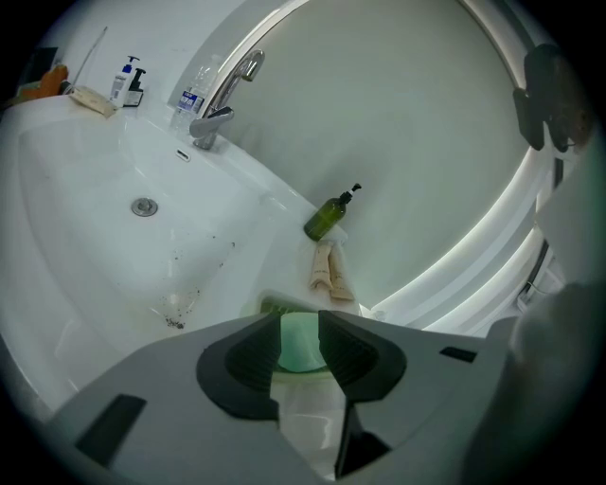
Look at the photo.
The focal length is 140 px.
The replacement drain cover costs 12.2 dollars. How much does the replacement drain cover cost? The replacement drain cover costs 12.2 dollars.
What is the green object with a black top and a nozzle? It is a pump bottle.
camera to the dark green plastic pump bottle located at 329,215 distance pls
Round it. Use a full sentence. The dark green plastic pump bottle located at 329,215 is at a depth of 35 cm.
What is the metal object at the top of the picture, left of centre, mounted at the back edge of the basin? a faucet
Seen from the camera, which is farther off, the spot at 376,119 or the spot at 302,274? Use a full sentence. Between the spot at 302,274 and the spot at 376,119, the one that lies farther from the camera is the spot at 376,119.
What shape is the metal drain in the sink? round
